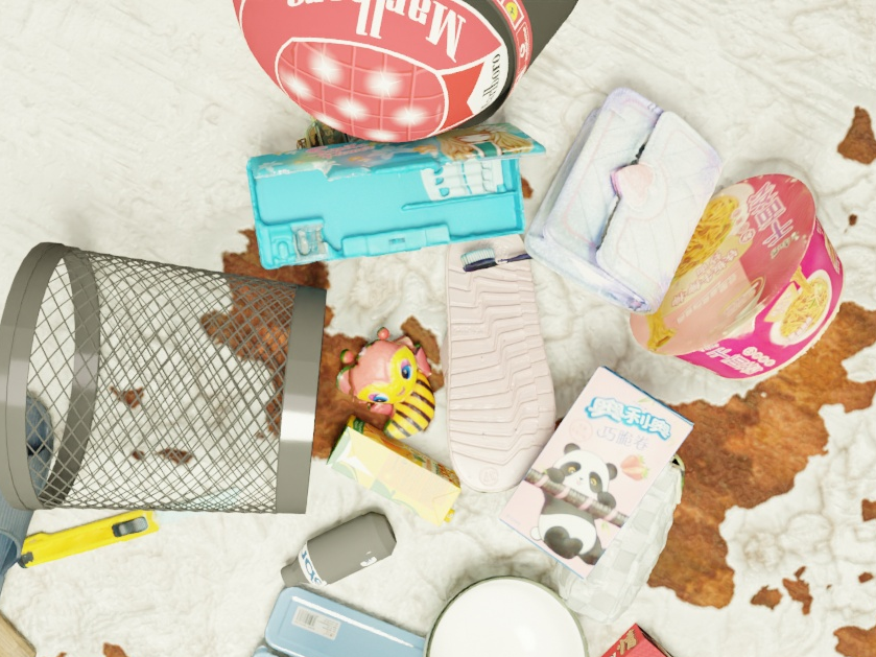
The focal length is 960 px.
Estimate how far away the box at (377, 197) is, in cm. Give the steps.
Edge pixels: (248, 186), (543, 148)
Actual span ≈ 23.7 cm
Span in the image = √((543 − 248)² + (186 − 148)²) = 297 px
Distance from the camera = focal length × actual span / span in the image = 960 × 23.7 / 297 = 76.6 cm
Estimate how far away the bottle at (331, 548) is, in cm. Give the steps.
Edge pixels: (283, 579), (392, 527)
Actual span ≈ 11.2 cm
Span in the image = √((392 − 283)² + (579 − 527)²) = 121 px
Distance from the camera = focal length × actual span / span in the image = 960 × 11.2 / 121 = 88.9 cm
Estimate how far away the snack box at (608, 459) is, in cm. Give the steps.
Edge pixels: (647, 393), (540, 548)
Actual span ≈ 15.4 cm
Span in the image = √((647 − 540)² + (548 − 393)²) = 188 px
Distance from the camera = focal length × actual span / span in the image = 960 × 15.4 / 188 = 78.6 cm
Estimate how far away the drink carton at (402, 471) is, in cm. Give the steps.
Edge pixels: (339, 440), (455, 504)
Actual span ≈ 12.0 cm
Span in the image = √((455 − 339)² + (504 − 440)²) = 132 px
Distance from the camera = focal length × actual span / span in the image = 960 × 12.0 / 132 = 87.3 cm
